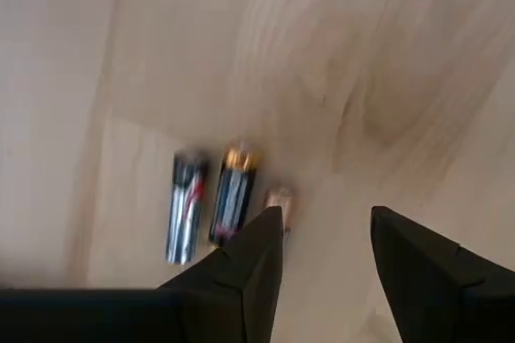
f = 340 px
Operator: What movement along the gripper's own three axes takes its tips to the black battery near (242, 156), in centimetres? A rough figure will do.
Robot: Left: 3 centimeters, up: 1 centimeter and forward: 3 centimeters
